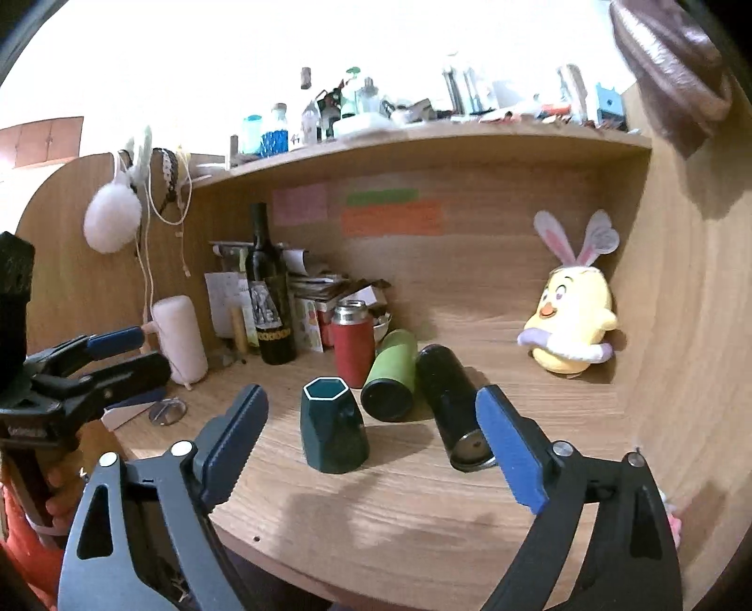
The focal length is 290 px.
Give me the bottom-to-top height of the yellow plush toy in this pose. 243 millimeters
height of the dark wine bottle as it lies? 263 millimeters
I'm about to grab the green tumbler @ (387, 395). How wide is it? 60 millimeters
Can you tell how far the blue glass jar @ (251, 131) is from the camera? 473 millimeters
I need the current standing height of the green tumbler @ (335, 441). 89 millimeters
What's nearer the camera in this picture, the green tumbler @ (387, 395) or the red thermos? The green tumbler
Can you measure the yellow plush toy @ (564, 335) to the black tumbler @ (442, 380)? 201 millimeters
